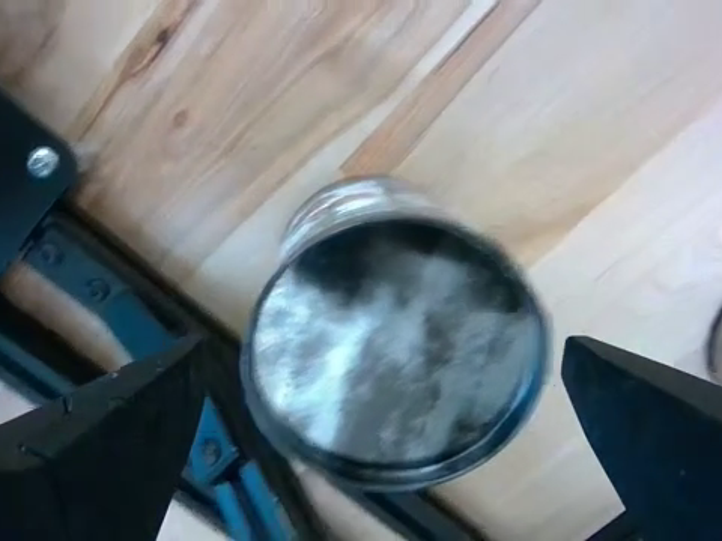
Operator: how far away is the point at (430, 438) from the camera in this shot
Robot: 13.4 centimeters
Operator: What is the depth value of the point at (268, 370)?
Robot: 12.8 centimeters
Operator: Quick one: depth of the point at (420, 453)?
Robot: 13.4 centimeters
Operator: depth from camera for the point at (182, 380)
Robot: 9.0 centimeters
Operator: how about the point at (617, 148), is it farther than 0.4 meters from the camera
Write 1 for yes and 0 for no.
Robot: 0
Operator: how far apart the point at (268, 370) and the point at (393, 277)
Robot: 4.1 centimeters
